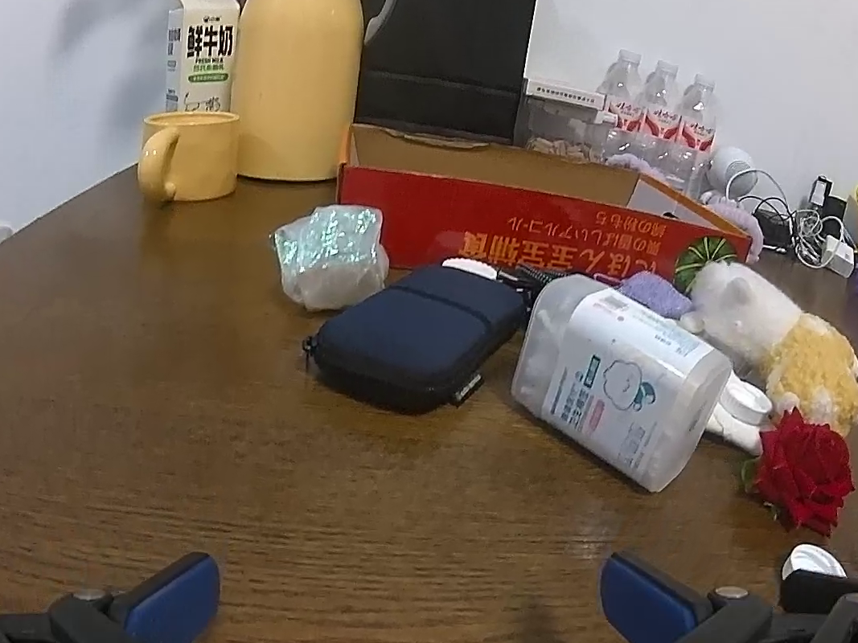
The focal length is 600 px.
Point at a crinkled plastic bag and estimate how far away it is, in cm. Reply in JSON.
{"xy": [331, 260], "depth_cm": 31.2}
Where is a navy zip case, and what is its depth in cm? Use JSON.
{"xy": [424, 340], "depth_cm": 27.5}
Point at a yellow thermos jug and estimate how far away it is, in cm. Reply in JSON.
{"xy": [303, 51], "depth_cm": 52.7}
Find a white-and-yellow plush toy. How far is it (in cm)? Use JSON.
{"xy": [777, 332], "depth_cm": 30.3}
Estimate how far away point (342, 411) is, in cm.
26.5
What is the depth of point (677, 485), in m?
0.251
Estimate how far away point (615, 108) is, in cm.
73.5
